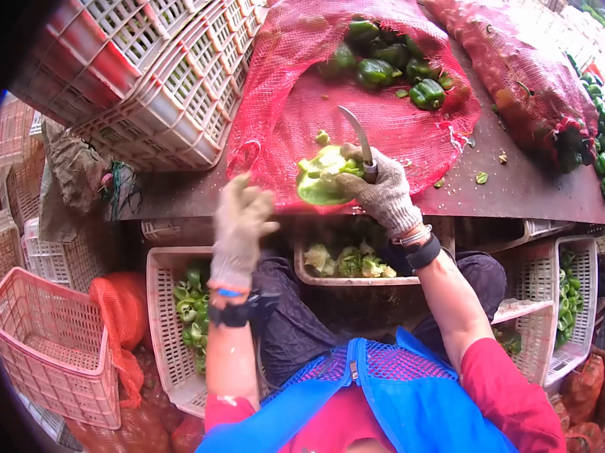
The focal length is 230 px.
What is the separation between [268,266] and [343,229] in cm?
21.4

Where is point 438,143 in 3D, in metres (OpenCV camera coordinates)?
(0.290, -0.186, 0.422)

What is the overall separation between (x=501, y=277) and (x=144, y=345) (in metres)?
1.156

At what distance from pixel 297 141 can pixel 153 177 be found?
40.2cm

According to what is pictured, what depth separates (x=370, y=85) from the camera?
1.519ft

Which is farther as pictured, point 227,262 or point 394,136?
point 394,136

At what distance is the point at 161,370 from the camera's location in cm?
52.1

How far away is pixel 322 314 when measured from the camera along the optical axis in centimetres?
76.1

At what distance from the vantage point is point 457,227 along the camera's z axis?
0.675 metres

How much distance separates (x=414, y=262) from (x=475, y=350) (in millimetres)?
145

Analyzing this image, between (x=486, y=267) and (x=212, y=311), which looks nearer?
(x=212, y=311)

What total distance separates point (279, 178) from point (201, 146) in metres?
0.179

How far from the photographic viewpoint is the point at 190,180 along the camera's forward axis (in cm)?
50.1

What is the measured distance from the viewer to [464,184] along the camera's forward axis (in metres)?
0.397

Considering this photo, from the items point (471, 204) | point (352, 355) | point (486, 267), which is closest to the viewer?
point (352, 355)

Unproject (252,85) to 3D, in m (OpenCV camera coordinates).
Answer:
(-0.119, -0.311, 0.437)

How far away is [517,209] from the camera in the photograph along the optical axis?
0.358 m

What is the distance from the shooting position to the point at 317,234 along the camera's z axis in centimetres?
54.0

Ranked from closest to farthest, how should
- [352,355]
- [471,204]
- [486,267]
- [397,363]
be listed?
[397,363] → [352,355] → [486,267] → [471,204]

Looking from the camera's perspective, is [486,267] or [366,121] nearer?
[486,267]

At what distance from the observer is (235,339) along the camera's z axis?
0.881ft

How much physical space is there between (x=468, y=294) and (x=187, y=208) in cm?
55.9

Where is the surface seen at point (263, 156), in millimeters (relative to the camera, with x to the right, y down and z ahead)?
(-80, -138, 443)
